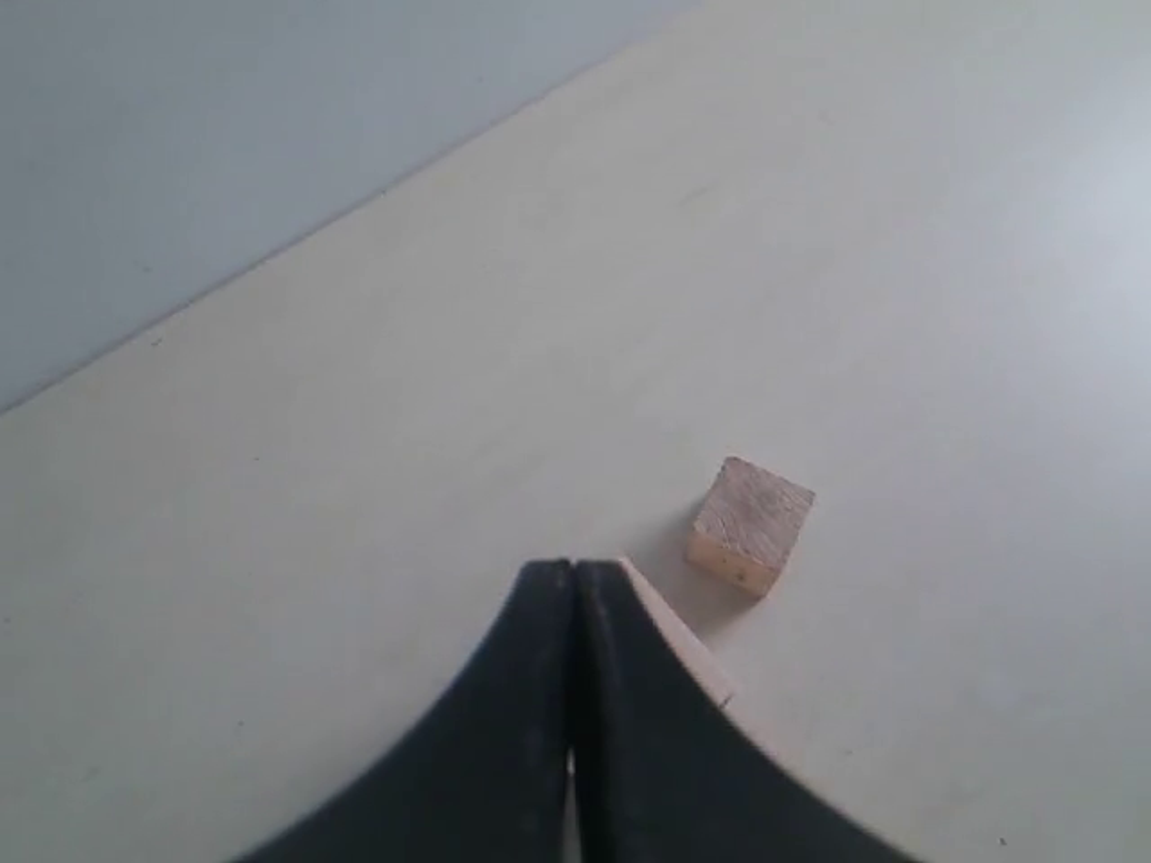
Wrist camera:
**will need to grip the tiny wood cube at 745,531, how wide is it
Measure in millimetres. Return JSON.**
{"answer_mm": 48}

